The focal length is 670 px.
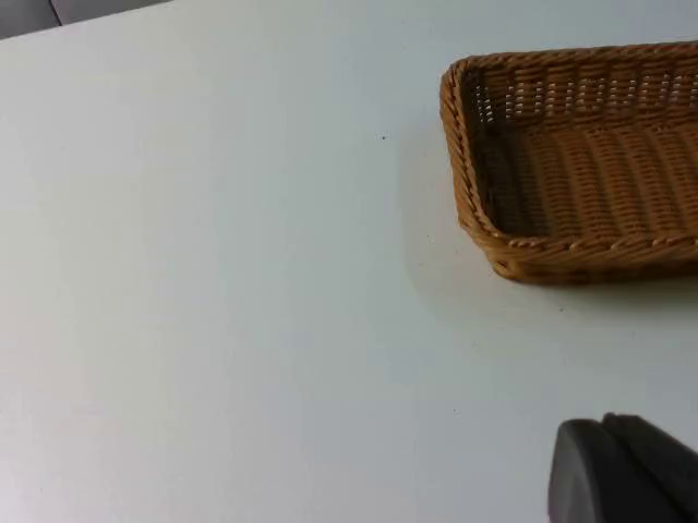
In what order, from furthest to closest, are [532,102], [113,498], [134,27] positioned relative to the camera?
[134,27], [532,102], [113,498]

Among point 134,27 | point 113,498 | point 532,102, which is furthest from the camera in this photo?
point 134,27

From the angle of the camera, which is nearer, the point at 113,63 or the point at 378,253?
the point at 378,253

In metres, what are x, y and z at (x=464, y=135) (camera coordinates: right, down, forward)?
(0.079, -0.099, 0.481)

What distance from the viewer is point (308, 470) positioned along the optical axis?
40.3cm

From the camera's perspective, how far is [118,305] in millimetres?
489

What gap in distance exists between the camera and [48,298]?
1.635 feet

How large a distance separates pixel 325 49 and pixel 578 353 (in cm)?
38.6

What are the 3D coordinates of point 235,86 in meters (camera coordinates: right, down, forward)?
(-0.111, -0.176, 0.630)

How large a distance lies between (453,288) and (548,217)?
93 millimetres

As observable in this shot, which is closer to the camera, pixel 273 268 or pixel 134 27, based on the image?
pixel 273 268

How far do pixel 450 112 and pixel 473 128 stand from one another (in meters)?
0.038

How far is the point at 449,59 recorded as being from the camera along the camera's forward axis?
623 millimetres

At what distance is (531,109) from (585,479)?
482mm

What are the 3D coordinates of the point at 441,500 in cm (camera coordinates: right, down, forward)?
(5.0, 13.1, 38.6)

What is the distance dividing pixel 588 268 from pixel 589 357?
59 millimetres

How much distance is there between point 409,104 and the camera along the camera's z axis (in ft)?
1.940

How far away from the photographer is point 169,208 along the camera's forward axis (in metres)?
0.542

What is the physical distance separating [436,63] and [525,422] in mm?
356

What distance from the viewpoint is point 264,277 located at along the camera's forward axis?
0.492 m

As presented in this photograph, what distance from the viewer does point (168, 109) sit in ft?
2.027

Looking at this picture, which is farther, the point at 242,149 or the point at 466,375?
the point at 242,149

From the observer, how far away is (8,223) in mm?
548
